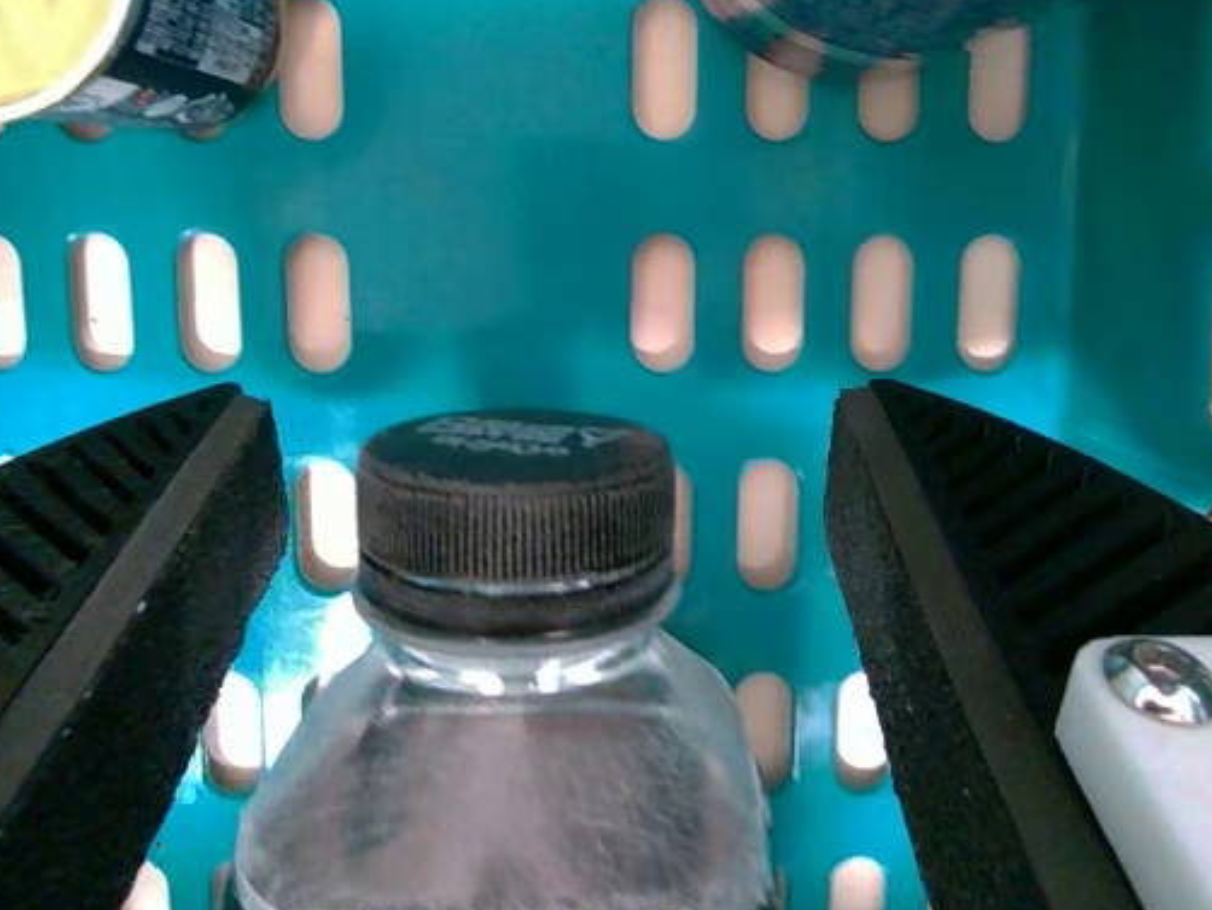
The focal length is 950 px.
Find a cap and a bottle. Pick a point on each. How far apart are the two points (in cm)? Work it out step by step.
Cap: pixel (510, 522), depth ~ 10.1 cm
Bottle: pixel (527, 756), depth ~ 10.5 cm
Difference in the image plane ~ 2.7 cm
Depth difference = 10.5 - 10.1 = 0.4 cm
Total distance = sqrt(difference in the image plane**2 + depth difference**2) = sqrt(2.7**2 + 0.4**2) = 2.7 cm
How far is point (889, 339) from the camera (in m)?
0.158
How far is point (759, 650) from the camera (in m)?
0.164
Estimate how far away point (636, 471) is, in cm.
11.0
